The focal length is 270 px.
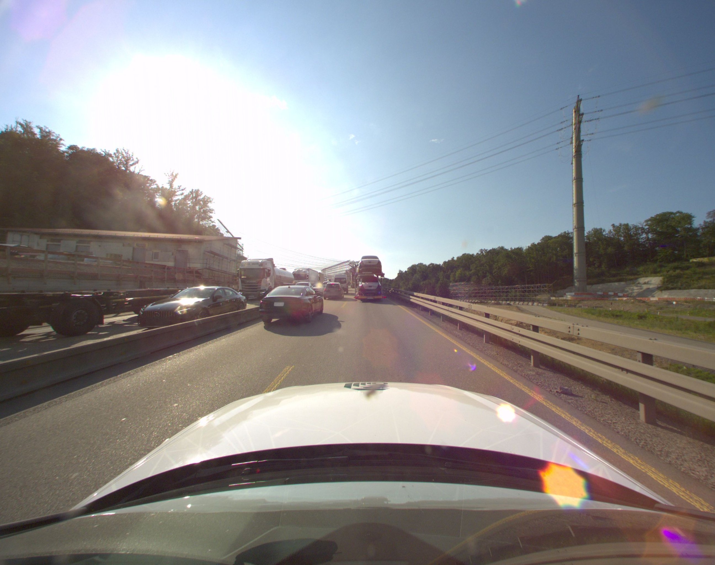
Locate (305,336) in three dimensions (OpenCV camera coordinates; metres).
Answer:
(-1.63, 1.58, 7.67)

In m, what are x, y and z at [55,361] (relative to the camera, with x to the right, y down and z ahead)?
(-4.75, 1.23, 4.14)

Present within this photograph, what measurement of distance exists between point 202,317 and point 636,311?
11199 centimetres

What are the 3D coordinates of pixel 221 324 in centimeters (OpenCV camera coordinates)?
(-470, 145, 895)

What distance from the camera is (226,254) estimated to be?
39465 mm

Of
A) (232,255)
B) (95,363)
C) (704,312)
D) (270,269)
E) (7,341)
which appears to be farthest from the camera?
(704,312)

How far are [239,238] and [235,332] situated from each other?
3908 cm

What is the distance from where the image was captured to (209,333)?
8062 mm

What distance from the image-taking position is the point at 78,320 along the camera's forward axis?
26.4 feet

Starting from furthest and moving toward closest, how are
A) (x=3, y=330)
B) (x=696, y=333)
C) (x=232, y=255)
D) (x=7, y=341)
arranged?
(x=696, y=333) → (x=232, y=255) → (x=3, y=330) → (x=7, y=341)

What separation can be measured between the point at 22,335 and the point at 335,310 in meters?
11.2

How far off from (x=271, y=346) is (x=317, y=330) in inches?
92.0

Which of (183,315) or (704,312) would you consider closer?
(183,315)

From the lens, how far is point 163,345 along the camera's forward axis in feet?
20.4

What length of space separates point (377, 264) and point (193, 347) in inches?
603

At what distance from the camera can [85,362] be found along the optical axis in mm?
4603

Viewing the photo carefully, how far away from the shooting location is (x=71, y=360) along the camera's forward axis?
436 cm

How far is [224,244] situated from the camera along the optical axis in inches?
1504

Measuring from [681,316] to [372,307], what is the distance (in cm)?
9224

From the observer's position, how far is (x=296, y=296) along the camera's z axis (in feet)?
31.3

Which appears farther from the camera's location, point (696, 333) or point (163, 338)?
point (696, 333)

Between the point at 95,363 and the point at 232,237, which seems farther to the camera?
the point at 232,237

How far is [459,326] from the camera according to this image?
906 centimetres
